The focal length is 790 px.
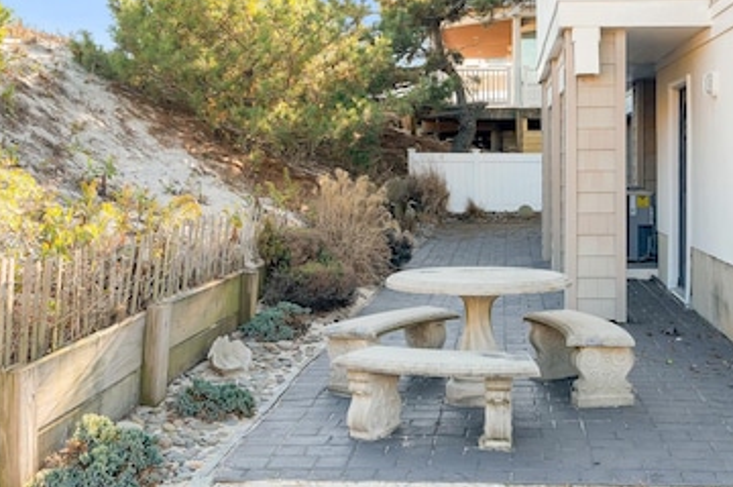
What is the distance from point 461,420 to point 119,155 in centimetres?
948

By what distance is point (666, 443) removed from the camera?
411 cm

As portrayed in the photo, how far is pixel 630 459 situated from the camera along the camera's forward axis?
12.8 ft

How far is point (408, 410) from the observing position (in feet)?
16.0

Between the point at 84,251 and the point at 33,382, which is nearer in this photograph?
the point at 33,382

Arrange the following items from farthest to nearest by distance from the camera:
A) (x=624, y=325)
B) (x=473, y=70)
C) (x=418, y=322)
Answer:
1. (x=473, y=70)
2. (x=624, y=325)
3. (x=418, y=322)

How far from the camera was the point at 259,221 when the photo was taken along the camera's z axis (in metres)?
7.85

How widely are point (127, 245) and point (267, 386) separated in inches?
51.7

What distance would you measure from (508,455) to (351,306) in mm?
4131

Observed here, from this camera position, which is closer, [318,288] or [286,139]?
[318,288]

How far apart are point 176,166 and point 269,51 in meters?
2.49

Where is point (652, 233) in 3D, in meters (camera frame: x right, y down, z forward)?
(3.70, -0.12, 9.90)

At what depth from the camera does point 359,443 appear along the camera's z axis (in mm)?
4332

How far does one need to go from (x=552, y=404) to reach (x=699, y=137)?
3637 mm

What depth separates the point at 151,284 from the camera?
5.19 m

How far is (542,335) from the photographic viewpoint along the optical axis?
550cm

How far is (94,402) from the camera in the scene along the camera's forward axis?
14.2 feet

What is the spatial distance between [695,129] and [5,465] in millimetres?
6298

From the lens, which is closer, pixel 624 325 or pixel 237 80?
pixel 624 325

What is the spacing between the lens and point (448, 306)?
8.43 metres

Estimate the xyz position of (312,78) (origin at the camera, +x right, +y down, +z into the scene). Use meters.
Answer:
(-0.96, -3.02, 14.53)

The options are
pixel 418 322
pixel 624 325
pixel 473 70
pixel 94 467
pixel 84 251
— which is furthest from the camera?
pixel 473 70

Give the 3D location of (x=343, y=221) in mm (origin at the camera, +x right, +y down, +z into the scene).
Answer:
(-246, -267, 9171)
